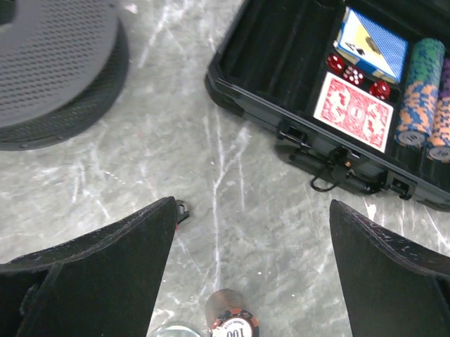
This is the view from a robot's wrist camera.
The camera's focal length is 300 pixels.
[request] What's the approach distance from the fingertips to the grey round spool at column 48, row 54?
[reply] 13.6 centimeters
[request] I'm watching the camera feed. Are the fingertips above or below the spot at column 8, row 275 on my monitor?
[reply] above
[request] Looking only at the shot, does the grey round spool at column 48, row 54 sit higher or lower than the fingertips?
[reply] higher
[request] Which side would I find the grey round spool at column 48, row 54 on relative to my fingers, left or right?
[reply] left
